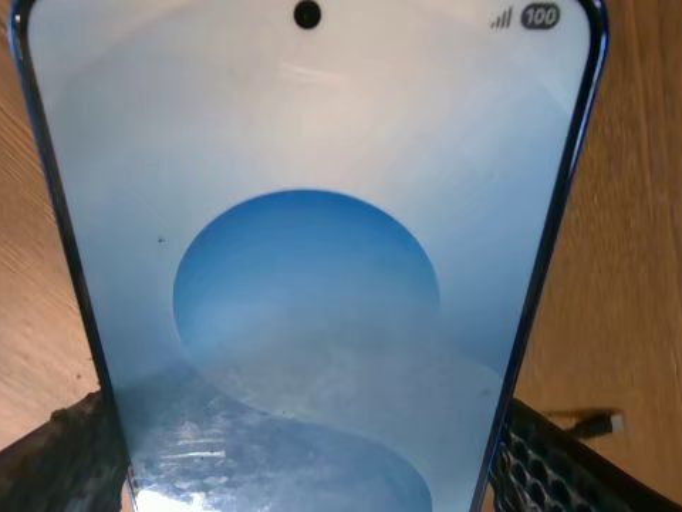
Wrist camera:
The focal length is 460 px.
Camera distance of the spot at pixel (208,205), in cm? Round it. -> 7 cm
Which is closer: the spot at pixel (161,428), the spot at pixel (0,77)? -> the spot at pixel (161,428)
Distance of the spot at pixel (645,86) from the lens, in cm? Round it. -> 15 cm
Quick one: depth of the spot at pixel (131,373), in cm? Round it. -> 8 cm
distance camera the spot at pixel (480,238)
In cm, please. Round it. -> 7 cm
